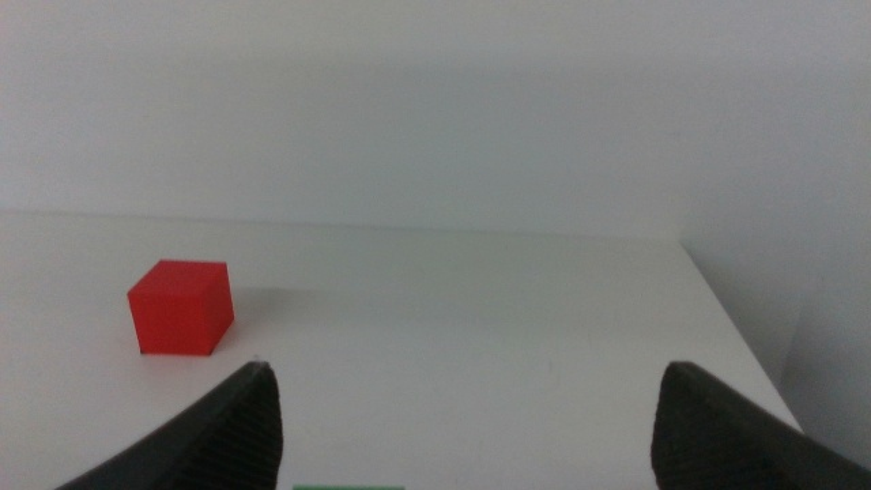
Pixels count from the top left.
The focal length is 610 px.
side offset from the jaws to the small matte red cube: Left: 0.183 m
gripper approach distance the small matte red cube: 0.280 m
